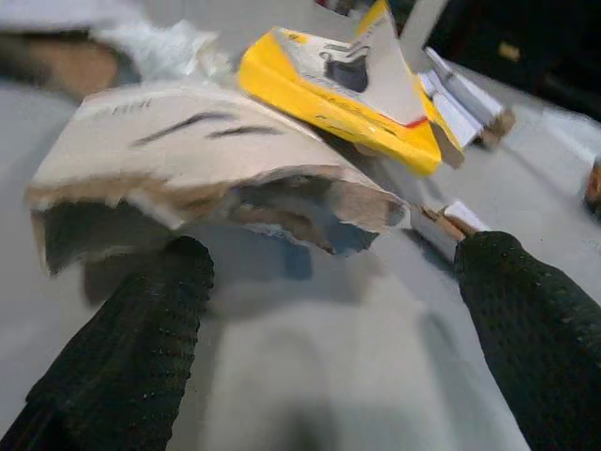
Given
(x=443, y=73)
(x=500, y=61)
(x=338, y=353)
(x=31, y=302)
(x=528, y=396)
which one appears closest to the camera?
(x=528, y=396)

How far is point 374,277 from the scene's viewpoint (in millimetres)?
147

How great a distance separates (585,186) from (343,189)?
11.42 inches

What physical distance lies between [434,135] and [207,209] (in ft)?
0.489

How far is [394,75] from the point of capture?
23.0cm

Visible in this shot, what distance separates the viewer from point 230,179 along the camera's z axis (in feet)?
0.276

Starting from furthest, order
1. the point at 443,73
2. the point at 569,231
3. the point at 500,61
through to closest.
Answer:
1. the point at 500,61
2. the point at 443,73
3. the point at 569,231

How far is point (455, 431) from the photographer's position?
0.110 meters

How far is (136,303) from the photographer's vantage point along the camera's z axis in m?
0.066

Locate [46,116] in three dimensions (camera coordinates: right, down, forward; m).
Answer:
(-0.104, -0.046, 0.153)

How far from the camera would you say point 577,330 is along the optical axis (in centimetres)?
5.9

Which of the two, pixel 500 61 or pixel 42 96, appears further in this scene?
pixel 500 61

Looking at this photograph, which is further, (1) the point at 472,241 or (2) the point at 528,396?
(1) the point at 472,241

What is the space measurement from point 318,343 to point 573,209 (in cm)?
27.0

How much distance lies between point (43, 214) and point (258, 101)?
0.375 ft

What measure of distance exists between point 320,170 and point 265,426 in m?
0.064

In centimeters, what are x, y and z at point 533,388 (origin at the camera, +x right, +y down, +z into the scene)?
(4.1, 2.8, 6.8)

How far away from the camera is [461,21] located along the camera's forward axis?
91.6 cm

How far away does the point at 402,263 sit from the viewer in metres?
0.161

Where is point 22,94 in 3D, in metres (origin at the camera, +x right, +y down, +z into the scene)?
(-0.118, -0.057, 0.159)

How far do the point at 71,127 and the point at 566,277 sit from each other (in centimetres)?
13.0

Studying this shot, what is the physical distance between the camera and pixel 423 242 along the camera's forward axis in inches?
7.03

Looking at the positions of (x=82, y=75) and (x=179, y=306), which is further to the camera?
(x=82, y=75)
